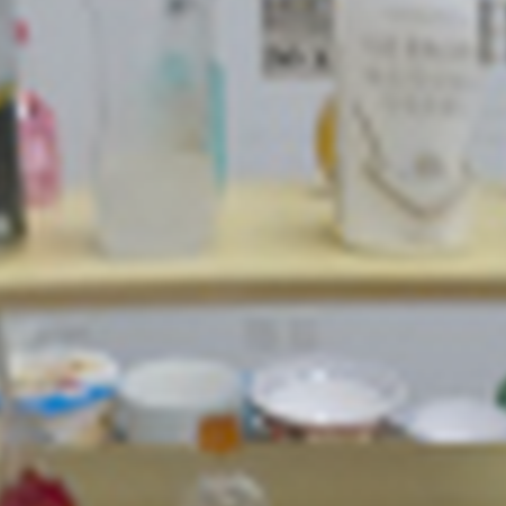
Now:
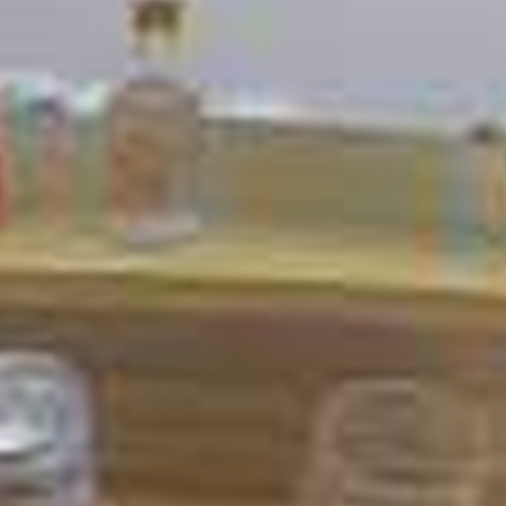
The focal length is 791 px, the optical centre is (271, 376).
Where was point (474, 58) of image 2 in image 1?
hidden
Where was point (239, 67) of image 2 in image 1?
hidden
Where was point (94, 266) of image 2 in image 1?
out of view
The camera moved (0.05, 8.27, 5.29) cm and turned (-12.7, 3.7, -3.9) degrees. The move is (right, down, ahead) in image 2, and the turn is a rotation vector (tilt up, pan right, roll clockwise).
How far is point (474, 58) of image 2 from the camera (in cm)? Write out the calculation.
Match in image 1: hidden, so can't triangulate
Depth ≈ 199.0 cm
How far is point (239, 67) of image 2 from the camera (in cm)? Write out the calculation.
Match in image 1: hidden, so can't triangulate
Depth ≈ 200.2 cm
